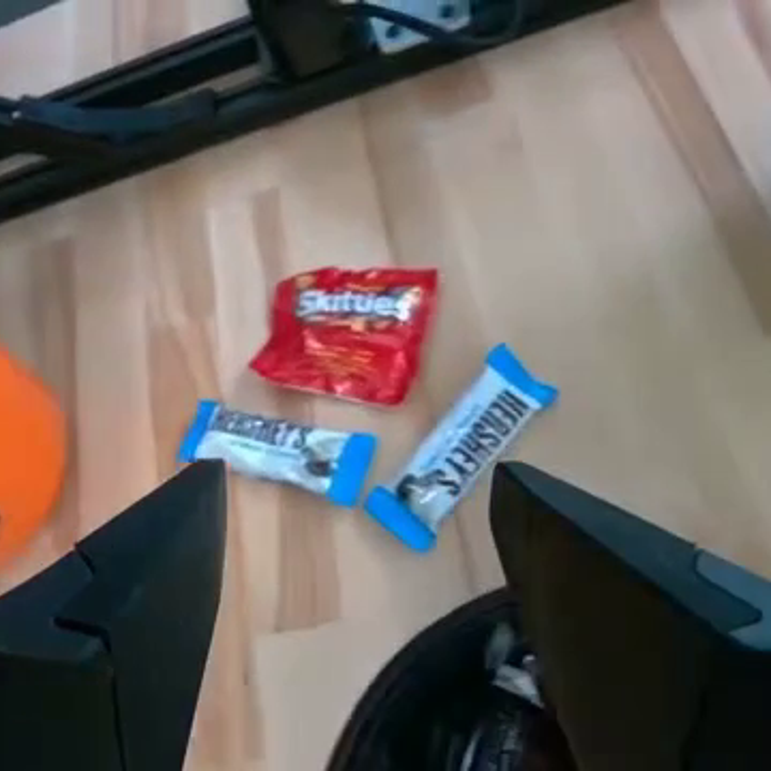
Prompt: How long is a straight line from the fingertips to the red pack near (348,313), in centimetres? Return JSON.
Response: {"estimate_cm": 23.8}

